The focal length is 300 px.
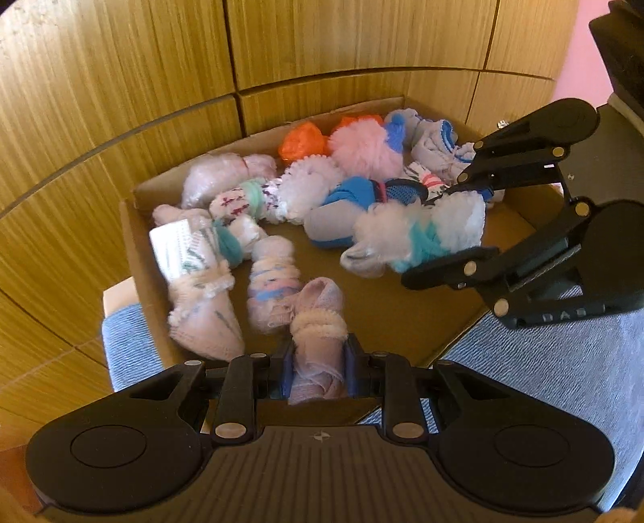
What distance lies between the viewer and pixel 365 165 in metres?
0.217

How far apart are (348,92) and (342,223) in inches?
6.60

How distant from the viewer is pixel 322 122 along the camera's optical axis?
0.856 ft

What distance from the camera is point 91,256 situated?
0.241 m

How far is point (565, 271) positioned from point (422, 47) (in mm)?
283

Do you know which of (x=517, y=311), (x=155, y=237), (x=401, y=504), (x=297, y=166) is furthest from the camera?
(x=297, y=166)

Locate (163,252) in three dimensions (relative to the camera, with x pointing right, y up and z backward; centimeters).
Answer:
(-8.9, 1.1, -14.8)

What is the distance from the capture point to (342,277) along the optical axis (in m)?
0.195

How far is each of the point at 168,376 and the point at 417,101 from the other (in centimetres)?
33.3

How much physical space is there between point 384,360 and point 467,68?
0.381 meters

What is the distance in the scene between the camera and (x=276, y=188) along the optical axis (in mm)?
201

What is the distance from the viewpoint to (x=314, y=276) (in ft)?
0.635

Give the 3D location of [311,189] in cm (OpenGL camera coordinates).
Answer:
(-0.9, 5.3, -18.8)

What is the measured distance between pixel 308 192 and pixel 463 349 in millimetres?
140

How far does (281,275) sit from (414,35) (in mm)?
278

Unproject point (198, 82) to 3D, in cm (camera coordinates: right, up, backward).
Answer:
(-10.0, 14.9, -18.6)

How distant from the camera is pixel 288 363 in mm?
114

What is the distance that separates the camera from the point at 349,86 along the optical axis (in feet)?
0.832

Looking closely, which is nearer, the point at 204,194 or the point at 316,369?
the point at 316,369

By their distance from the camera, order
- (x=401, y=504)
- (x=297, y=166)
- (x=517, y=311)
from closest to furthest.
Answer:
(x=401, y=504) → (x=517, y=311) → (x=297, y=166)

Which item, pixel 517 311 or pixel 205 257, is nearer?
pixel 517 311

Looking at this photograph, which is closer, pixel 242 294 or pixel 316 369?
pixel 316 369

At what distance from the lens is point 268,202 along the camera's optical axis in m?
0.201
